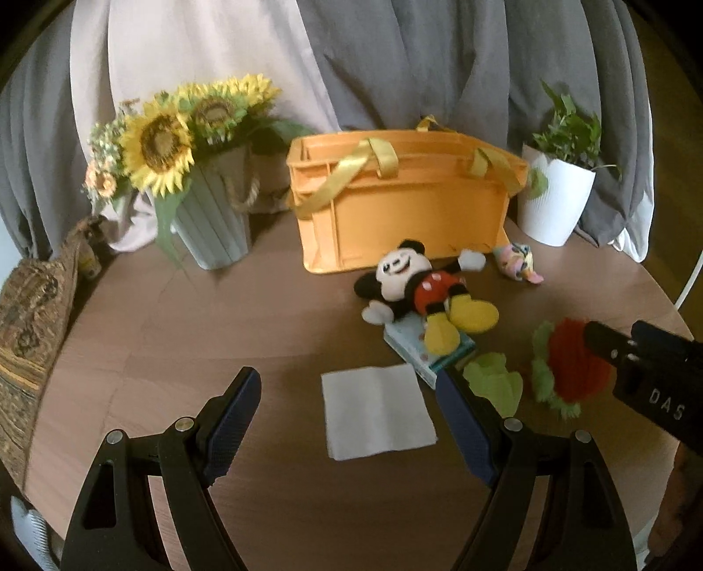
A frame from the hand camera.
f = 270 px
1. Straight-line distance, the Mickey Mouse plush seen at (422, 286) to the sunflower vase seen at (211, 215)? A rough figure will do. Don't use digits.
twenty-seven centimetres
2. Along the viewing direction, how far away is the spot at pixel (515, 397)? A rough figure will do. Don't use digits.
fifteen centimetres
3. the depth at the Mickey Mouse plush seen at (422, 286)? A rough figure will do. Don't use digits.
twenty-two centimetres
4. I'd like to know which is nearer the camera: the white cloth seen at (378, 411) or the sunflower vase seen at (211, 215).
the white cloth
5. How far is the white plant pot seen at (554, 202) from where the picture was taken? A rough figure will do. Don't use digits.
thirty-one centimetres
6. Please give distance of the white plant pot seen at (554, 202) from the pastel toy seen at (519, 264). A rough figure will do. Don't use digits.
sixteen centimetres
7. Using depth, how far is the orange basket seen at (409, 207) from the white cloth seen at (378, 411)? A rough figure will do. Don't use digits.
twenty-one centimetres
